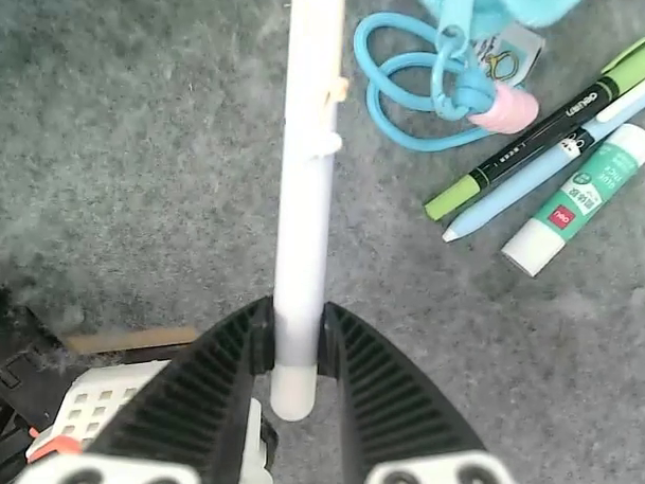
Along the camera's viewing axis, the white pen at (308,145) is 112mm out.
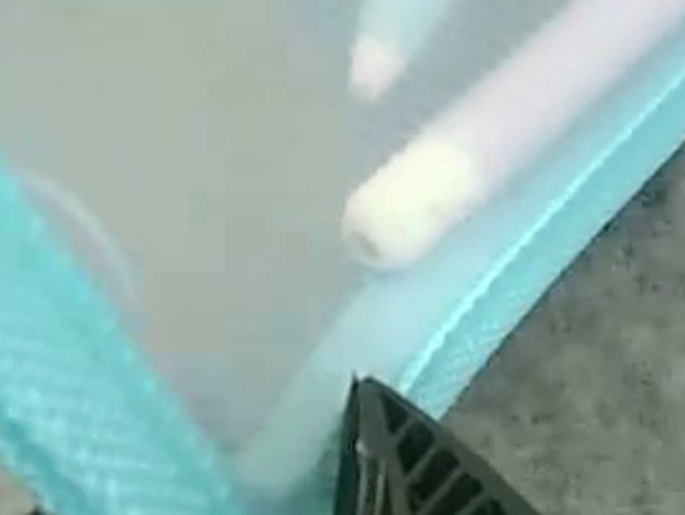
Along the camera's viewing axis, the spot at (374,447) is 121mm out.
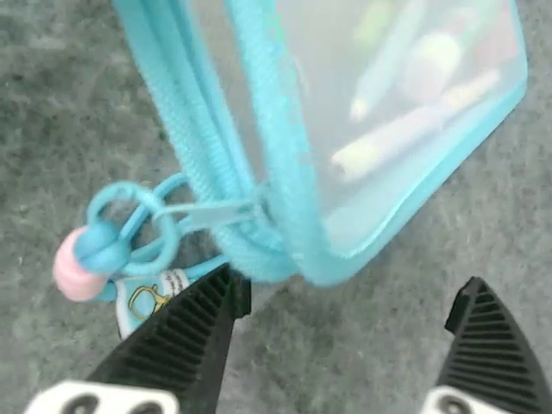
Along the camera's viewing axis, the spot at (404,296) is 198mm out.
